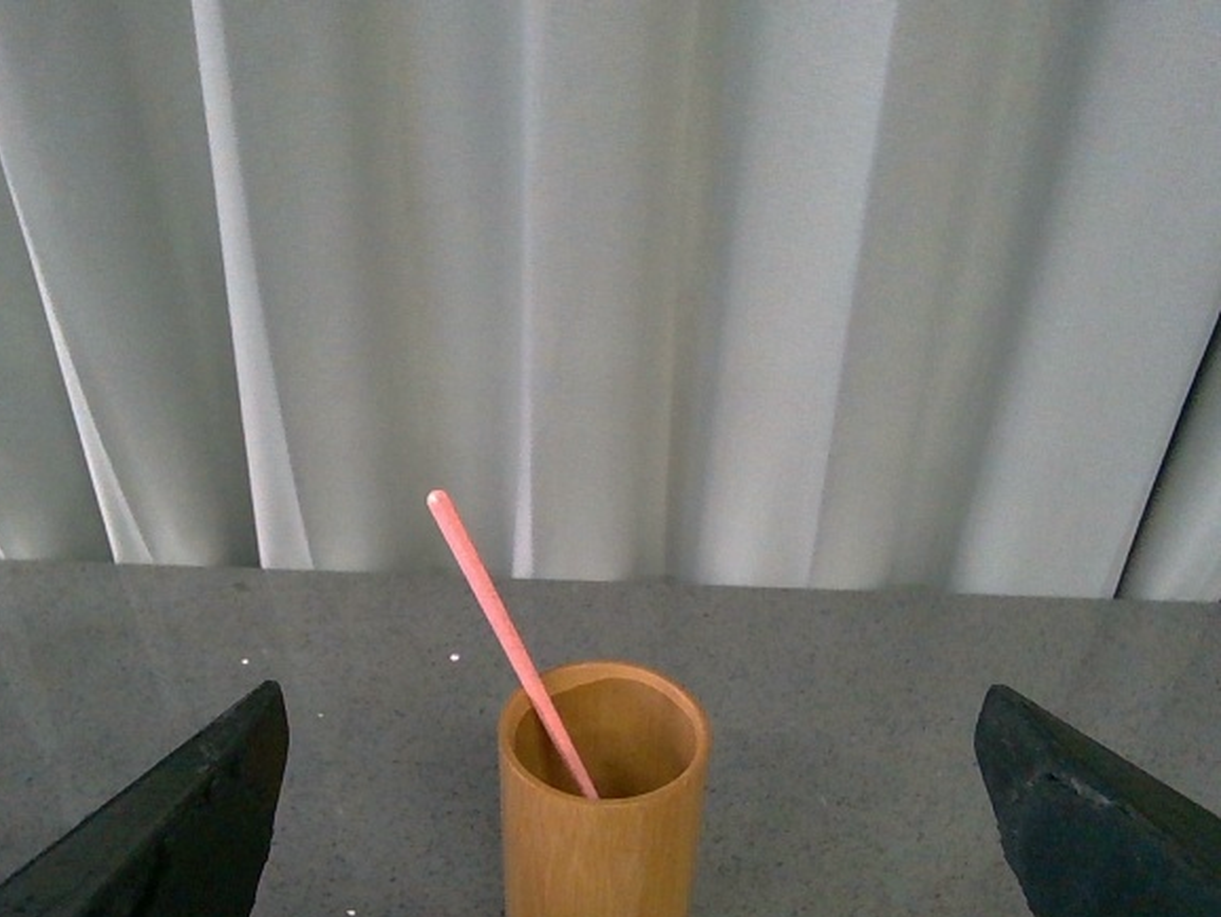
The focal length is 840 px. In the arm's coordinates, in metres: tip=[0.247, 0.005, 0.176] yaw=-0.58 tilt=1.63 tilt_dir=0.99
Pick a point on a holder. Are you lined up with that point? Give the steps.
Holder: pixel (598, 890)
Spot straight below the gripper: below the picture
Gap right in the picture: about 0.006 m
Gap up in the picture: about 0.137 m
Picture right, in the arm's axes = (cos(yaw), sin(yaw)) = (cos(-0.58), sin(-0.58)) = (0.836, -0.548)
Picture up, in the arm's axes = (-sin(yaw), cos(yaw)) = (0.548, 0.836)
Move = gap right * picture right + gap up * picture up = 0.006 * (0.836, -0.548) + 0.137 * (0.548, 0.836) = (0.080, 0.111) m
New position = tip + move = (0.247, 0.005) + (0.080, 0.111) = (0.327, 0.116) m
Distance to move = sqrt(0.080^2 + 0.111^2) = 0.137 m
Lined up (within 0.02 m)? 0.137 >= 0.02, so no
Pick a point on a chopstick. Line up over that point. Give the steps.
Chopstick: pixel (505, 622)
Spot straight below the gripper: below the picture
Gap right in the picture: about -0.027 m
Gap up in the picture: about 0.200 m
Picture right, in the arm's axes = (cos(yaw), sin(yaw)) = (cos(-0.58), sin(-0.58)) = (0.836, -0.548)
Picture up, in the arm's axes = (-sin(yaw), cos(yaw)) = (0.548, 0.836)
Move = gap right * picture right + gap up * picture up = -0.027 * (0.836, -0.548) + 0.200 * (0.548, 0.836) = (0.087, 0.182) m
New position = tip + move = (0.247, 0.005) + (0.087, 0.182) = (0.334, 0.187) m
Distance to move = sqrt(0.087^2 + 0.182^2) = 0.202 m
Lined up before moving (within 0.02 m)? 0.202 >= 0.02, so no
